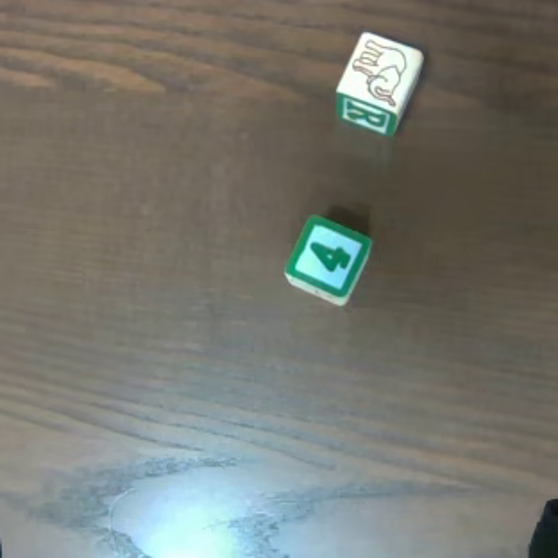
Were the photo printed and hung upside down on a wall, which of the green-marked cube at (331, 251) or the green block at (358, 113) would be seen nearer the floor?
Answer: the green block
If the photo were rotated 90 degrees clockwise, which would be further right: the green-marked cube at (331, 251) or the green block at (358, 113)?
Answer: the green block
